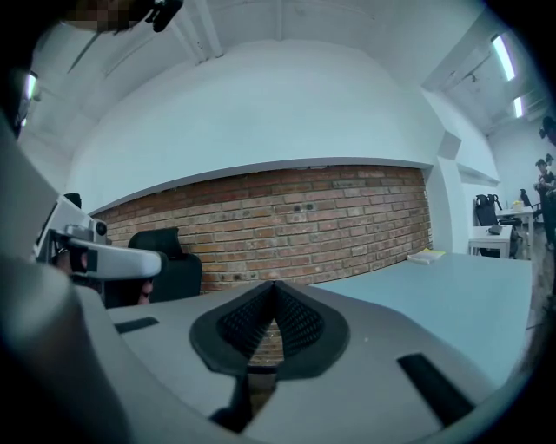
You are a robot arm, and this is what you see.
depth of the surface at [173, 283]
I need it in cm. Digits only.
51.2

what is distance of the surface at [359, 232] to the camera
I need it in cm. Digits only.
70.8

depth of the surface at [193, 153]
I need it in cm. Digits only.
61.4

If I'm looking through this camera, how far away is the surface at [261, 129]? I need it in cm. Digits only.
61.6

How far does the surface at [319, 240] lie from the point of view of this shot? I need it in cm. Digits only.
71.0

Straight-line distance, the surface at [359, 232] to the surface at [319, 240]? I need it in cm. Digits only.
25.7

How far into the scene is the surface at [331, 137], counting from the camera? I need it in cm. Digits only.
60.9

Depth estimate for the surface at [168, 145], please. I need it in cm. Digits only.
62.2

